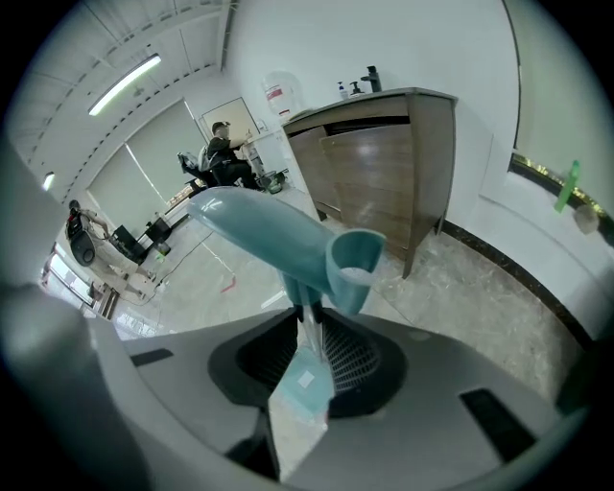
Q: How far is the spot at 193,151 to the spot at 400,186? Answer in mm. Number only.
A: 4065
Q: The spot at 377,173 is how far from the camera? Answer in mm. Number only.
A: 440
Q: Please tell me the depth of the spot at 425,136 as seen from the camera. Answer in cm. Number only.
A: 28.2
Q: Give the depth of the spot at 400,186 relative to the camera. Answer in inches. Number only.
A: 15.9
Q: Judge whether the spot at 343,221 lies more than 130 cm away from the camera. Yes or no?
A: No
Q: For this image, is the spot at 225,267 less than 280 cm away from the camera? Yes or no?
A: Yes
